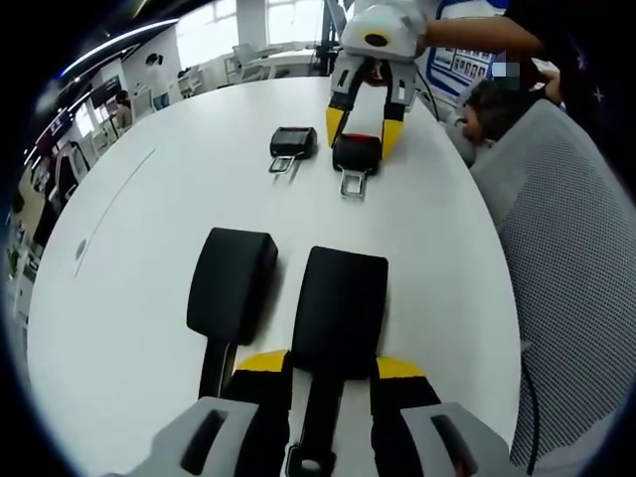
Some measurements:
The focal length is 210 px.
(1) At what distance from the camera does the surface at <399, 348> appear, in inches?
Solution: Roughly 5.1 in.
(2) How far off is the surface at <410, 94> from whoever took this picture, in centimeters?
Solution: Roughly 17.3 cm.
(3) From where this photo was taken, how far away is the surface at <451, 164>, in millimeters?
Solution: Roughly 244 mm.
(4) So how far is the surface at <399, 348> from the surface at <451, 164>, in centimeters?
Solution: Roughly 25.8 cm.
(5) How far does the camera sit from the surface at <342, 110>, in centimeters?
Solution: Roughly 20.1 cm.
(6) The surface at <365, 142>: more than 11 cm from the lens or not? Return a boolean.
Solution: True
